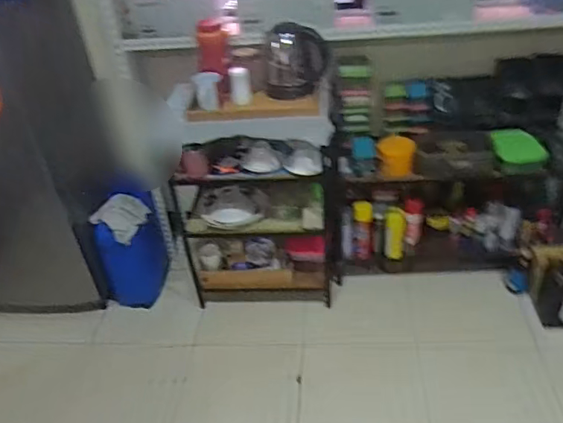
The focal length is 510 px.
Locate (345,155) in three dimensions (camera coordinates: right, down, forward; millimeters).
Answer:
(213, -188, 1707)

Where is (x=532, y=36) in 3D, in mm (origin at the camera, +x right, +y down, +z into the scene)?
(792, -552, 1613)

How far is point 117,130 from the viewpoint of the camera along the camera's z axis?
184.6 cm

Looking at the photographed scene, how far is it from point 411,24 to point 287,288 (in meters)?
0.972

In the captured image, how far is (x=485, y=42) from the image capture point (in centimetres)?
164.2

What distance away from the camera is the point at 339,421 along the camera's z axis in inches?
60.11

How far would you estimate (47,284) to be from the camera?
1856 mm

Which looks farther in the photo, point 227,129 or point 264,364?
point 264,364

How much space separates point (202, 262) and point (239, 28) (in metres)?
0.797

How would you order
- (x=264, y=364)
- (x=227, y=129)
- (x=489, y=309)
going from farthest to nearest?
(x=489, y=309) > (x=264, y=364) > (x=227, y=129)

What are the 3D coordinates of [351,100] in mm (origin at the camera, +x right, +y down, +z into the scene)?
(235, -369, 1704)

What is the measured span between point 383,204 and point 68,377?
1227mm

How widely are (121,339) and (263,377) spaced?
55.3 cm

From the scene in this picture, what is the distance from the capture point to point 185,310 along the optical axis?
1877mm

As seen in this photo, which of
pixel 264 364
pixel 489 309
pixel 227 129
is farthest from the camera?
pixel 489 309

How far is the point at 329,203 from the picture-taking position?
5.906 ft

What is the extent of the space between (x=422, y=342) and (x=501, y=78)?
99.2 cm

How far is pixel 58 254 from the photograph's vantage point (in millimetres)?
1824

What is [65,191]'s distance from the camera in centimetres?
171.3

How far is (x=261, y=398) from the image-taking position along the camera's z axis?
1.596 metres

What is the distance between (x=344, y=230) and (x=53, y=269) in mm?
1057

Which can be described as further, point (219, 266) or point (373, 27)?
point (219, 266)

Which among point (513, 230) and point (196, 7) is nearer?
point (196, 7)
